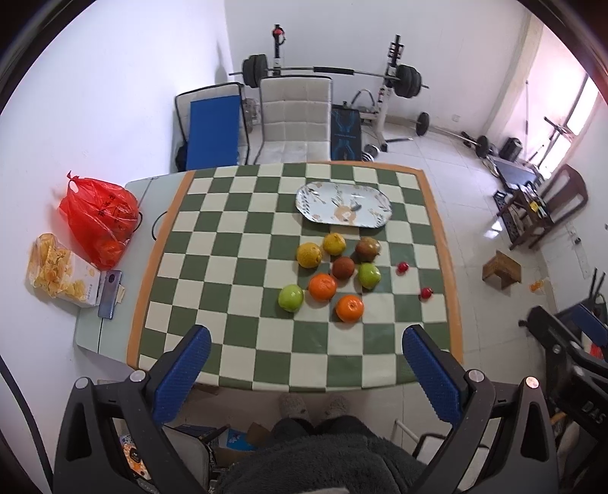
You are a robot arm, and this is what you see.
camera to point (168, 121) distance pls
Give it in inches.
Estimated at 39.0 in.
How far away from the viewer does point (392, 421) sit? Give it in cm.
I'd estimate 96.0 cm.
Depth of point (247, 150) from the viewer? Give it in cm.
The camera is 128.2 cm from point (247, 150).
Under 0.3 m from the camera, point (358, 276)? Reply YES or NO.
NO
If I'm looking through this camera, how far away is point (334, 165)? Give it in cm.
76.5 cm.
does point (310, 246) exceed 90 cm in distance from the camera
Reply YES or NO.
NO
